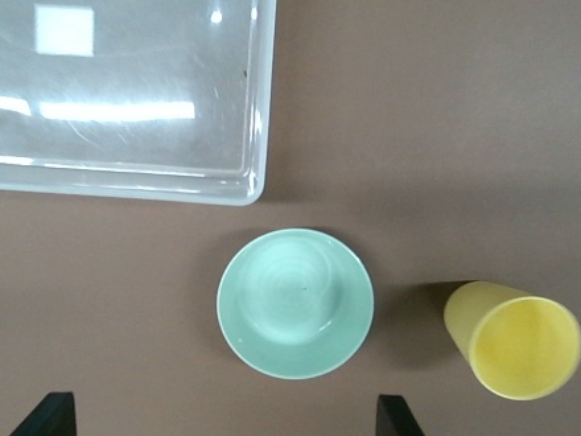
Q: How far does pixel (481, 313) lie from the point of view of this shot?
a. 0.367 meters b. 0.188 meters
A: a.
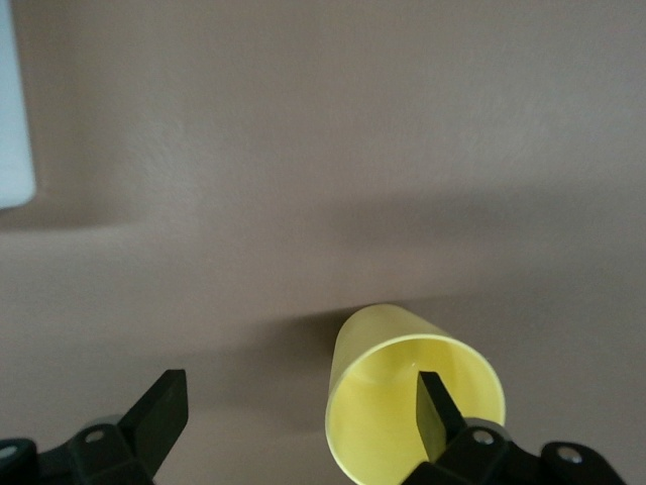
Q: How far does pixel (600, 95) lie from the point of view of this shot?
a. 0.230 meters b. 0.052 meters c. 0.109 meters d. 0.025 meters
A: a.
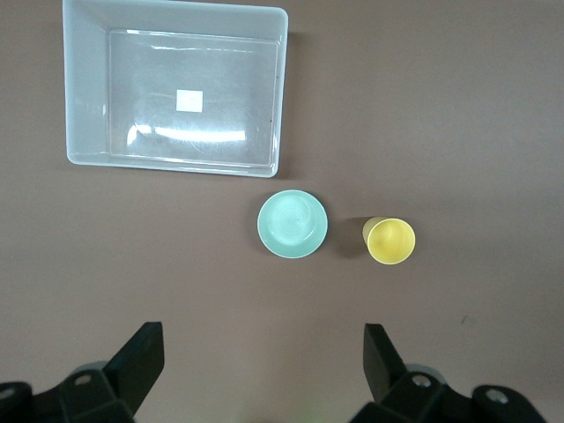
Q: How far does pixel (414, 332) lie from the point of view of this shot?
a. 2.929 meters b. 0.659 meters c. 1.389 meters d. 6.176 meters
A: b.
